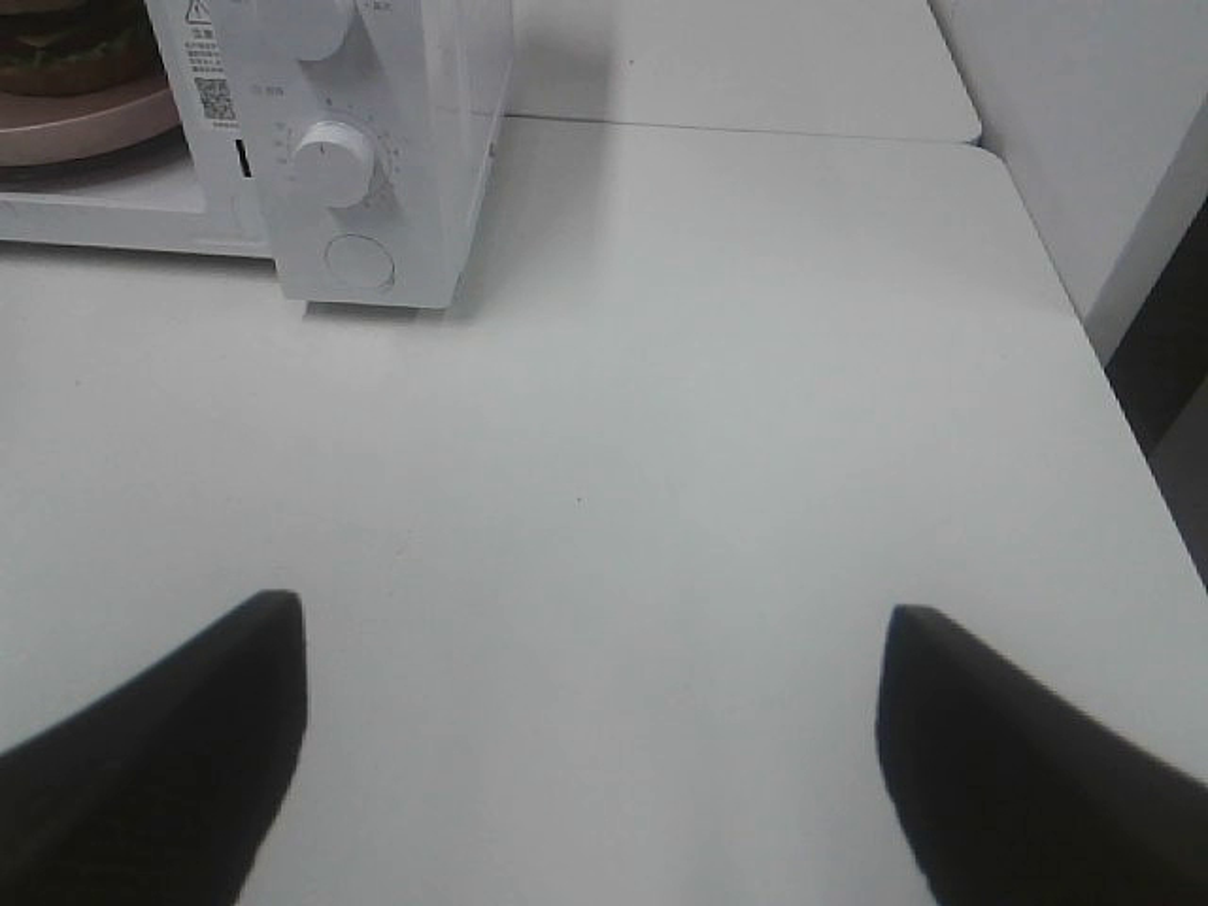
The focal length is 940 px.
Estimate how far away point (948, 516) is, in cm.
45.1
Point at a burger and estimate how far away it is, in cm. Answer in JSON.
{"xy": [61, 46], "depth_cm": 55.5}
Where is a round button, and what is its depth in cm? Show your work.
Location: (359, 263)
Endpoints: (327, 261), (391, 261)
Size in the image = 391 - 327 = 64 px
Real size ≈ 3.4 cm
Distance from the camera = focal length * real size / size in the image = 940 * 3.4 / 64 = 49.9 cm
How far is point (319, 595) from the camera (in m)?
0.407
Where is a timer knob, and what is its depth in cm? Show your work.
Location: (333, 155)
Endpoints: (335, 123), (335, 206)
Size in the image = 206 - 123 = 83 px
Real size ≈ 3.8 cm
Distance from the camera = focal length * real size / size in the image = 940 * 3.8 / 83 = 43.0 cm
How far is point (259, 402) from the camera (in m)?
0.485
